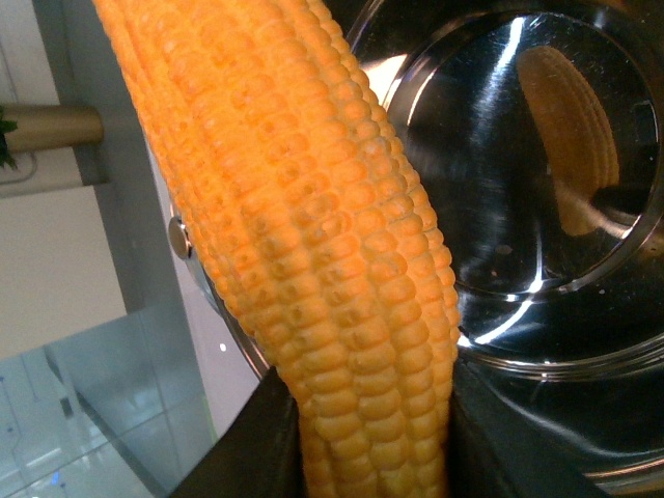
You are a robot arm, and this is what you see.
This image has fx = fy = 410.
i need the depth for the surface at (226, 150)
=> 6.7 cm.
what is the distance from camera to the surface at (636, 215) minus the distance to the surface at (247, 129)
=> 10.1 cm.
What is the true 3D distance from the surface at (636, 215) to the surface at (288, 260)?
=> 16.6 cm.
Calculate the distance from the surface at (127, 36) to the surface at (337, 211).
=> 4.9 cm.
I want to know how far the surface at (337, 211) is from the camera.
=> 6.7 cm.
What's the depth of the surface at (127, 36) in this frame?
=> 7.2 cm.
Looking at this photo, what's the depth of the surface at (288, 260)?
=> 6.7 cm.
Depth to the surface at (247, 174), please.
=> 6.7 cm.
